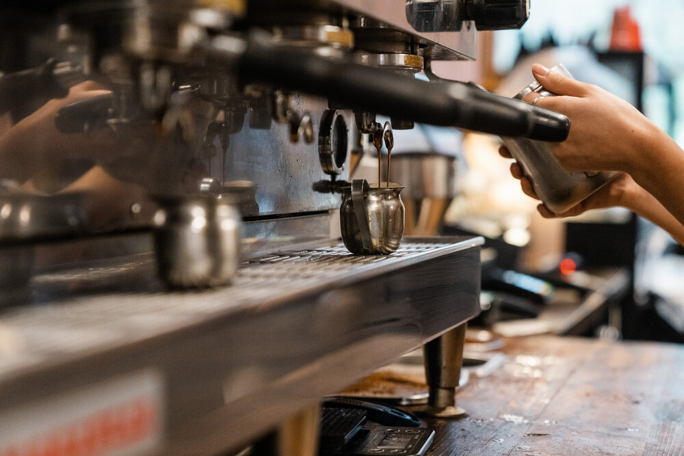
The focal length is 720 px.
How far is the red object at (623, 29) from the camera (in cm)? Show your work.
Endpoints: (626, 5), (625, 52)
Real size ≈ 25.1 cm
Size in pixels = √((626 - 625)² + (52 - 5)²) = 47 px
Depth = focal length · real size / size in pixels = 720 · 25.1 / 47 = 384.5 cm
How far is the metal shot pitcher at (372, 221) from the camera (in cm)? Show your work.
Endpoints: (364, 179), (364, 254)
Real size ≈ 9.8 cm
Size in pixels = 254 - 179 = 75 px
Depth = focal length · real size / size in pixels = 720 · 9.8 / 75 = 94.1 cm
